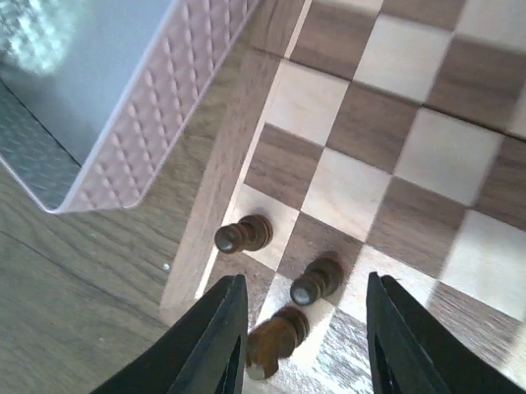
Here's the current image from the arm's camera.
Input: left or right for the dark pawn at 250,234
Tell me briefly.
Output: From what I can see, left.
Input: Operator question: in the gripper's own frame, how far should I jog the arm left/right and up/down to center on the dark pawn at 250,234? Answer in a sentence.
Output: Shift 0.9 in left and 0.9 in down.
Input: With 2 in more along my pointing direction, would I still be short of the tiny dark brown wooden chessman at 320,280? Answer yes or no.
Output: no
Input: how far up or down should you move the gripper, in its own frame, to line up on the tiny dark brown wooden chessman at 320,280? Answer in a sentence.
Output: Move the gripper 1.2 in down.
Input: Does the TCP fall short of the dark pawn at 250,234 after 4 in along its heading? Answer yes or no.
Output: no
